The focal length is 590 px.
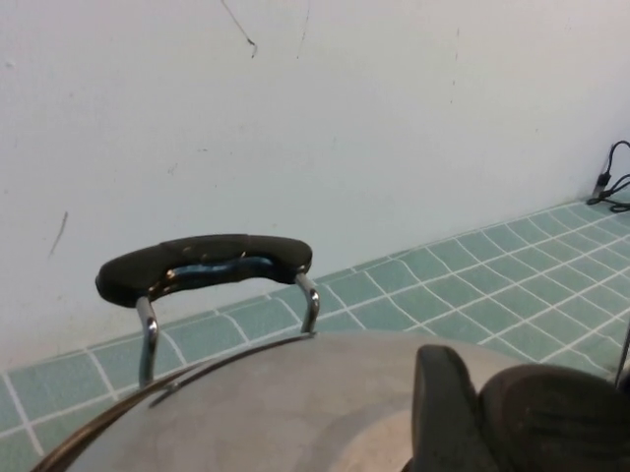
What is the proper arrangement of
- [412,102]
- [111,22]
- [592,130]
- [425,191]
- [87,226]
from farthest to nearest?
[592,130]
[425,191]
[412,102]
[87,226]
[111,22]

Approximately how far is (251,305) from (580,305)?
0.34m

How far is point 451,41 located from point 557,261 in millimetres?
338

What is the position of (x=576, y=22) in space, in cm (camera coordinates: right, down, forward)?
(23.7, -19.8, 53.5)

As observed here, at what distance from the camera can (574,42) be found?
0.55 meters

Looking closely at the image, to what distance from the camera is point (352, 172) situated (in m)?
0.46

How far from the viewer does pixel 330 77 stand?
39.7 cm

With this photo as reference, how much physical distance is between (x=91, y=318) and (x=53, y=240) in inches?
2.53

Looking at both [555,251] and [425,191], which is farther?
[555,251]

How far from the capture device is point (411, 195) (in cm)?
52.8

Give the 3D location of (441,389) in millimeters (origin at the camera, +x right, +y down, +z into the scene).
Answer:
(20, 23, 93)

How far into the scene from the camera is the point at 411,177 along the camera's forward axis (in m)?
0.51

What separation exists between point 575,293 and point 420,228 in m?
0.19

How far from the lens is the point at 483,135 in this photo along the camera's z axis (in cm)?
54.3

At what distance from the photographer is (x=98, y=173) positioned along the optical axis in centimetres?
33.0

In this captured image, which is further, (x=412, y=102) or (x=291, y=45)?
(x=412, y=102)

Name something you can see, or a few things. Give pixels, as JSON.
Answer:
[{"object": "black knob", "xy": [561, 414]}]

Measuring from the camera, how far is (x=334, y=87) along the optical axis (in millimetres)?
404
